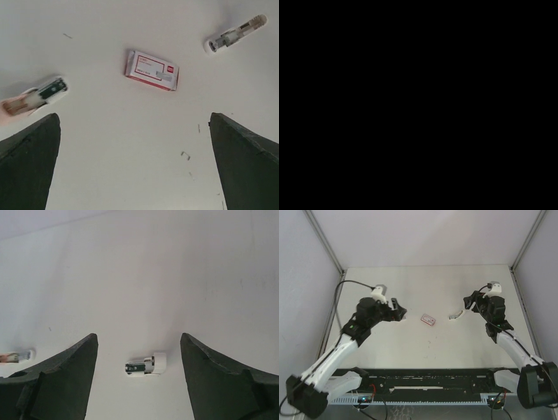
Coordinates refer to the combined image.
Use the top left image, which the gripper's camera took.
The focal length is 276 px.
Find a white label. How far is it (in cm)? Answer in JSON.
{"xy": [152, 69], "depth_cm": 39.0}
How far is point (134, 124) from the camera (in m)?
0.375
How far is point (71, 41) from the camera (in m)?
0.371
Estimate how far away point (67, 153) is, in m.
0.334
